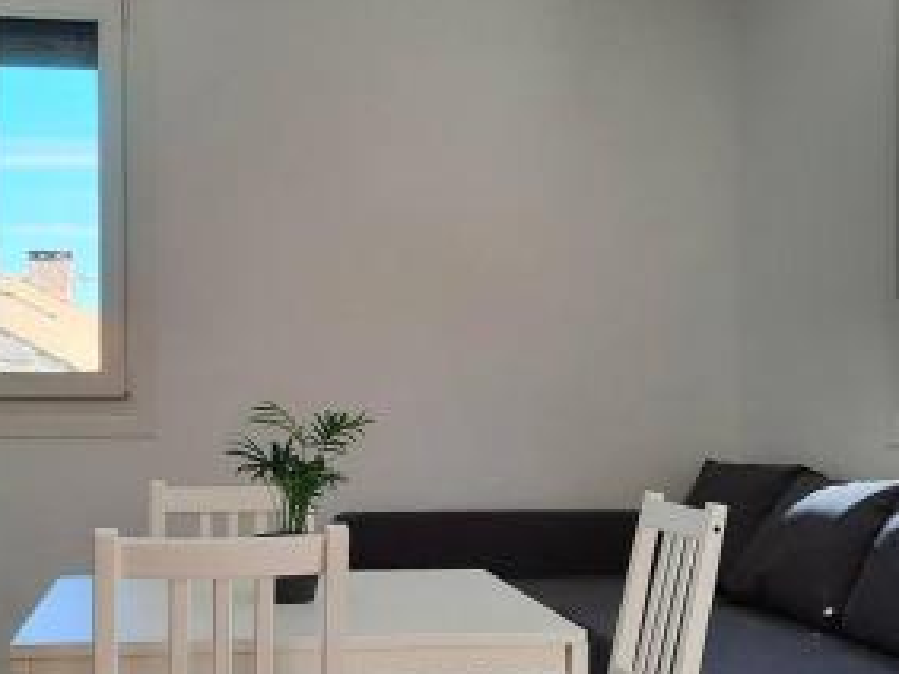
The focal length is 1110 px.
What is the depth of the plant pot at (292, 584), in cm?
210.2
